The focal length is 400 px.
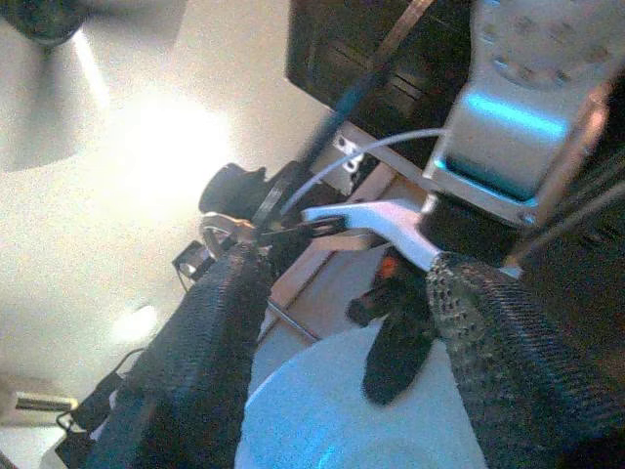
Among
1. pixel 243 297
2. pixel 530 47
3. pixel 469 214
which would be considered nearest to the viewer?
pixel 243 297

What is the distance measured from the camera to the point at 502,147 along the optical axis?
0.599 ft

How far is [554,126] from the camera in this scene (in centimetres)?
16.9

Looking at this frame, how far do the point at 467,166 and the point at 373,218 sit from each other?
0.055 meters

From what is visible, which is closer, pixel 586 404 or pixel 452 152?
pixel 586 404

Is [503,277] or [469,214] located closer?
[503,277]

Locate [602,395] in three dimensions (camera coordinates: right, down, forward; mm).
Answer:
(42, 23, 58)

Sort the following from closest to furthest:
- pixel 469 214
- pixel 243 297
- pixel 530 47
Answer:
pixel 243 297 → pixel 530 47 → pixel 469 214

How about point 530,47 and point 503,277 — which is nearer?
point 503,277

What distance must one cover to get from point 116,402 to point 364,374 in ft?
0.744

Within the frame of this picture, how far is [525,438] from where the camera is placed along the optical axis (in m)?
0.062

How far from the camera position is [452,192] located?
198 millimetres

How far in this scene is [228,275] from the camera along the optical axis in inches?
3.27

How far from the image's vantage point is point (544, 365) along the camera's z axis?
0.204 feet

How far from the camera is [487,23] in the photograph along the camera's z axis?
6.68 inches

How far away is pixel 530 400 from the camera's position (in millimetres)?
62

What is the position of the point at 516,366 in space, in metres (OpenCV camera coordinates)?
(0.034, 0.022, 0.066)

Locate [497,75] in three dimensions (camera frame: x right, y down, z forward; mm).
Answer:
(82, -72, 177)

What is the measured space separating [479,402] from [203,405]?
0.051 m

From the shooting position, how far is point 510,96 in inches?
6.90

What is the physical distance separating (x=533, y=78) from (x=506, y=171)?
0.134 feet

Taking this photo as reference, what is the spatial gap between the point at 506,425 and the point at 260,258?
61 millimetres

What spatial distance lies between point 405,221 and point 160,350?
0.163m
